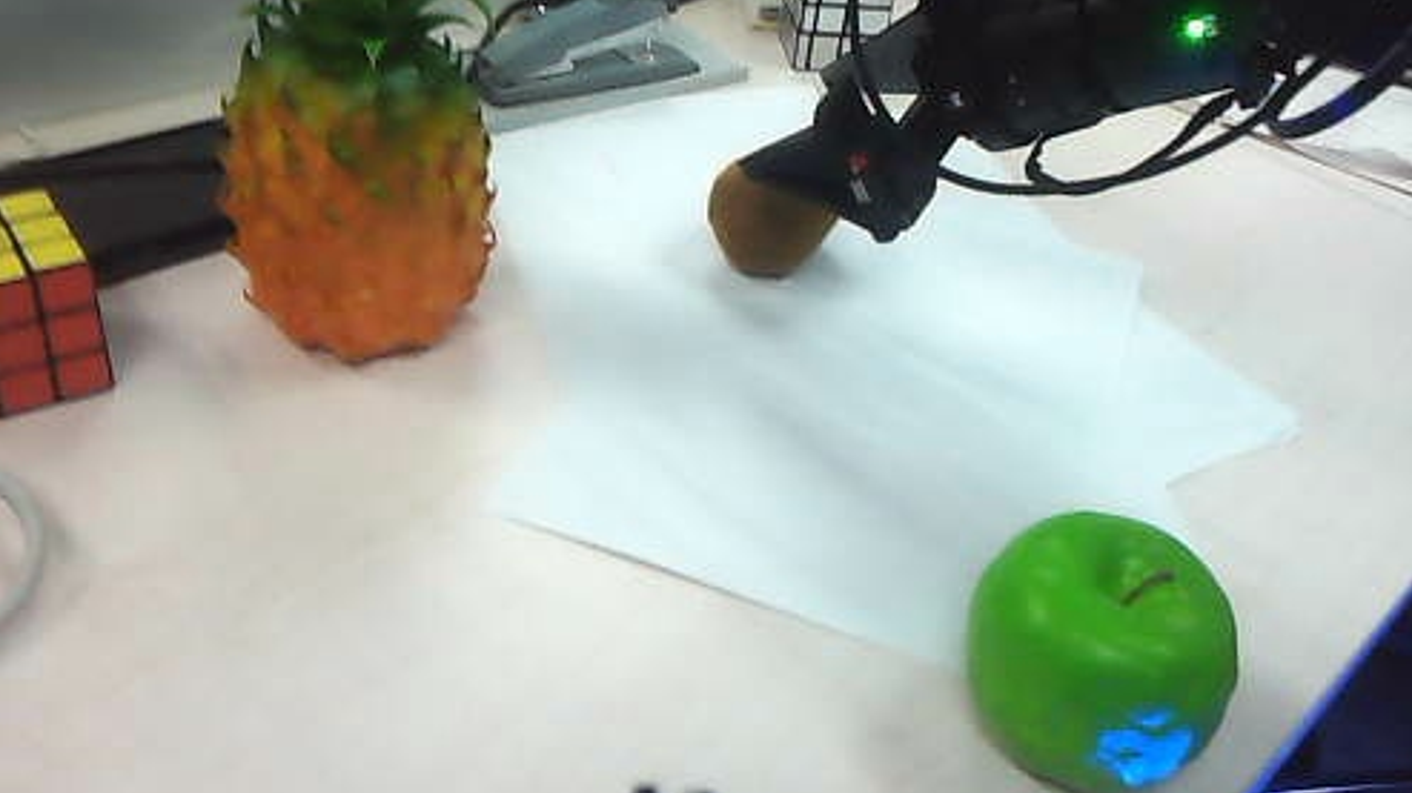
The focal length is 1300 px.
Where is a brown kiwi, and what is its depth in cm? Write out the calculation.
Location: (763, 221)
Endpoints: (708, 197), (813, 256)
Apparent size = √((813 - 708)² + (256 - 197)²) = 120 px
Real size ≈ 5.6 cm
Depth = focal length · real size / apparent size = 1300 · 5.6 / 120 = 60.7 cm
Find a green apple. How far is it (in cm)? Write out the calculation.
Location: (1098, 648)
Endpoints: (966, 654), (1238, 654)
Apparent size = 1238 - 966 = 272 px
Real size ≈ 7.8 cm
Depth = focal length · real size / apparent size = 1300 · 7.8 / 272 = 37.3 cm
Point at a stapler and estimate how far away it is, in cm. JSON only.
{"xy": [591, 32], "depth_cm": 73.0}
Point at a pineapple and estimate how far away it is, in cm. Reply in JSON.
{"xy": [353, 176], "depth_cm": 46.8}
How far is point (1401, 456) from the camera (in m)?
0.566
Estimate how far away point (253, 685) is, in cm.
38.8
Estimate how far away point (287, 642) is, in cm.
40.3
